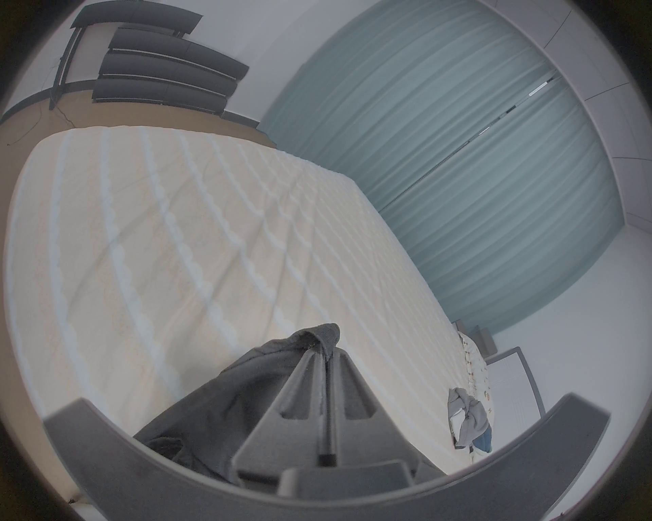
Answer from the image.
point <367, 372> distance from viewpoint = 0.29 metres.
farther of point <383, 151> and point <423, 383> = Point <383, 151>.
point <316, 189> z-depth = 0.59 metres.
more distant: point <340, 300> or point <223, 119> = Point <223, 119>.
point <227, 243> camera range = 0.23 metres.
distance point <423, 383> to point <367, 372> = 0.26 metres.
